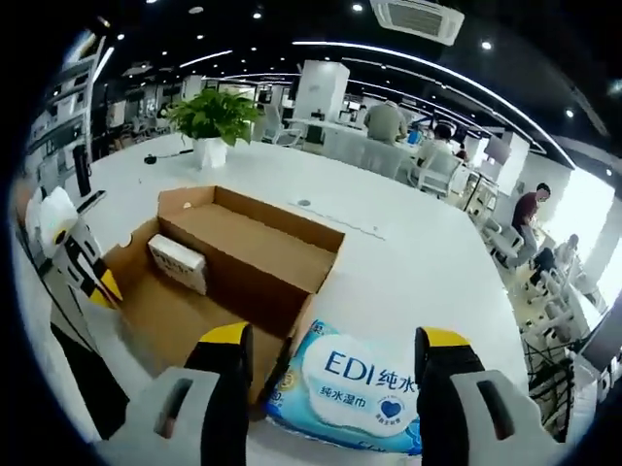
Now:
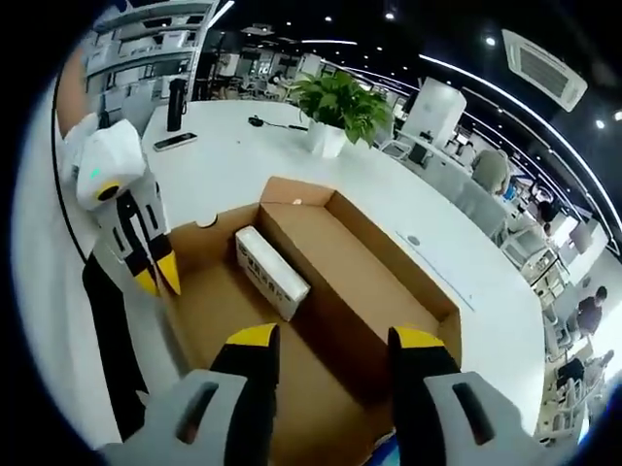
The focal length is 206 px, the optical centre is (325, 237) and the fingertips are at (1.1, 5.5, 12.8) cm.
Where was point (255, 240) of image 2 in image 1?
[160, 241]
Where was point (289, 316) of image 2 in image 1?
[203, 290]
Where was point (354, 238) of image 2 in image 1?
[243, 217]
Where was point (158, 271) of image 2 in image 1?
[104, 286]
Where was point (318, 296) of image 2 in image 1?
[215, 261]
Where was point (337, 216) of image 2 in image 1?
[225, 205]
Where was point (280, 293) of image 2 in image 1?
[186, 270]
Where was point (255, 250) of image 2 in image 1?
[161, 247]
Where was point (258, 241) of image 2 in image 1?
[163, 241]
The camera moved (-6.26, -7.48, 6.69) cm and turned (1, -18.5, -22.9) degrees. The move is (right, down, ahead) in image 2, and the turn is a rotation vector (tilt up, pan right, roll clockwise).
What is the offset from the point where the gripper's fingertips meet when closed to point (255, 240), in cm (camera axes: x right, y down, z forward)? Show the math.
Same point in image 1: (160, 241)
Lens distortion: too large to triangulate
Depth ≈ 24.7 cm
Right of the camera ≈ -8.9 cm
Down from the camera ≈ 0.4 cm
Offset = (right, down, depth) − fingertips = (-8.9, 0.4, 24.7) − (1.1, 5.5, 12.8) = (-10.0, -5.1, 11.9) cm
Would the fingertips close on that exact spot? no
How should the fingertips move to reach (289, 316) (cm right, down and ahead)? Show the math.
Same point in image 1: (203, 290)
Lens distortion: too large to triangulate
Depth ≈ 24.1 cm
Right of the camera ≈ -4.6 cm
Down from the camera ≈ 9.9 cm
Offset = (right, down, depth) − fingertips = (-4.6, 9.9, 24.1) − (1.1, 5.5, 12.8) = (-5.7, 4.4, 11.3) cm
Would the fingertips close on that exact spot? no
